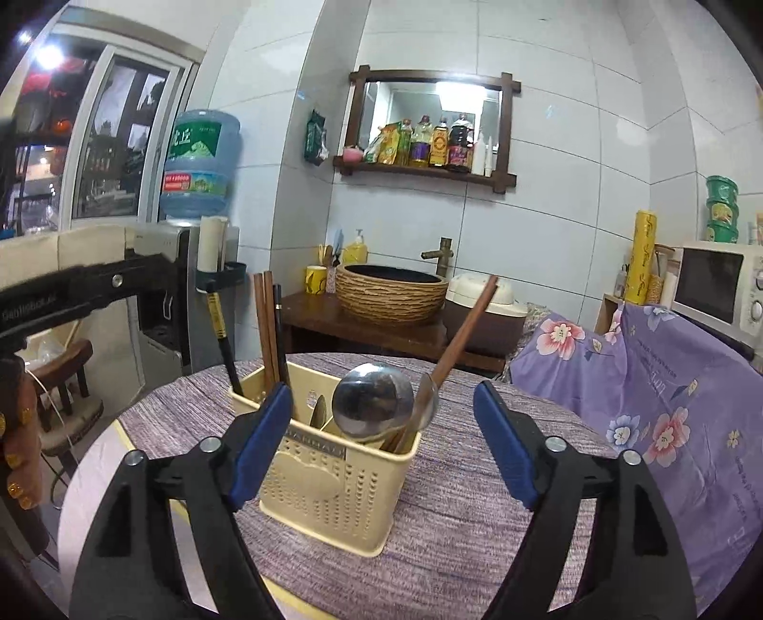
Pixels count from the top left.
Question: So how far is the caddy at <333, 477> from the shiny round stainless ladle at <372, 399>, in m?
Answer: approx 0.075 m

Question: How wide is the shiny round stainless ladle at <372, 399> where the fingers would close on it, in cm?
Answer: About 4.7 cm.

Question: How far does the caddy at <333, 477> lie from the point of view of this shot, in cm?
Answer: Estimated at 17.5 cm.

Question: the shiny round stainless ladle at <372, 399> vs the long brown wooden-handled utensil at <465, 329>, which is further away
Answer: The more distant is the long brown wooden-handled utensil.

